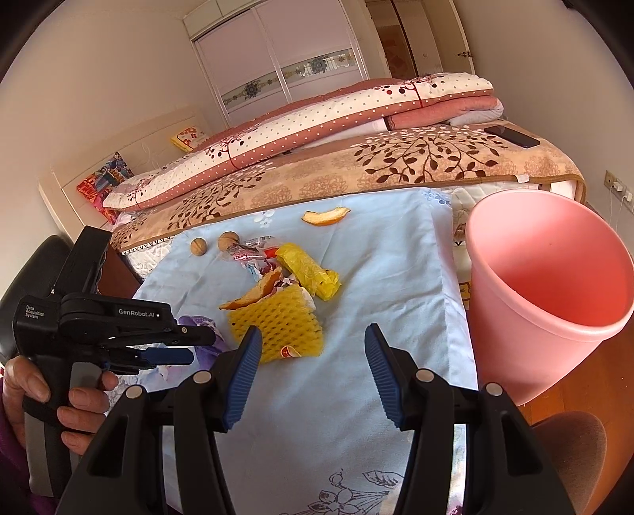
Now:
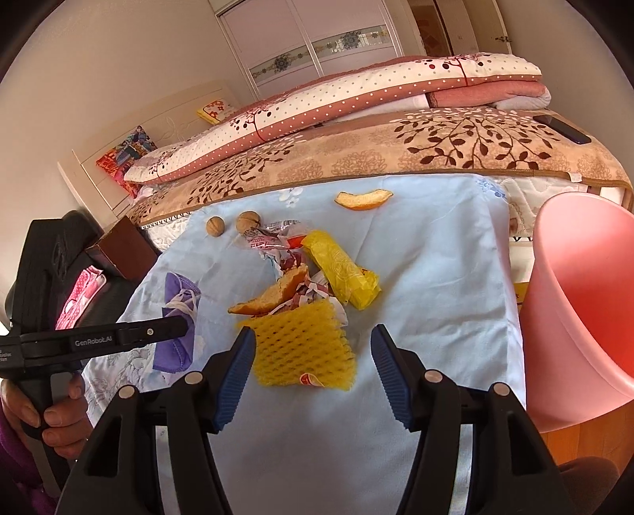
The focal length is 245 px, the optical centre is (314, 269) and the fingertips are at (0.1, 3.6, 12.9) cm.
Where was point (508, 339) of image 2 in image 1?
[445, 308]
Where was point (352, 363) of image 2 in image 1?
[320, 334]
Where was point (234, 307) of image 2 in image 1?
[224, 304]
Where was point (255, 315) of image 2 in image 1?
[242, 307]
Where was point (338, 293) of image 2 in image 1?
[306, 287]
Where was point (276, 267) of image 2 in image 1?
[256, 273]
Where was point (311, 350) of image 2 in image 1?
[287, 325]
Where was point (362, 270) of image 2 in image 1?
[325, 270]
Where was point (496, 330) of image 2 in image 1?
[435, 302]
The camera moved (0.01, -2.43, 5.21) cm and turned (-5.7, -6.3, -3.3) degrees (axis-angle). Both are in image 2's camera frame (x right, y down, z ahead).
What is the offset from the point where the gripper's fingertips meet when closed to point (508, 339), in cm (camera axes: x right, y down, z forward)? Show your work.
Same point in image 1: (445, 308)
Lens distortion: too large to triangulate
Estimated depth ≈ 11.7 cm
Right of the camera ≈ 12.6 cm
Down from the camera ≈ 4.6 cm
Offset = (right, down, depth) - fingertips = (12.6, 4.6, 11.7) - (0.1, 3.6, 12.9) = (12.5, 1.0, -1.2) cm
Between the fingers? no
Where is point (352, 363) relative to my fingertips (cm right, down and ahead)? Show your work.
Same point in image 1: (320, 334)
Lens distortion: too large to triangulate
Estimated depth ≈ 13.8 cm
Right of the camera ≈ 2.2 cm
Down from the camera ≈ 5.6 cm
Offset = (right, down, depth) - fingertips = (2.2, 5.6, 13.8) - (0.1, 3.6, 12.9) = (2.1, 2.0, 0.9) cm
Between the fingers? no
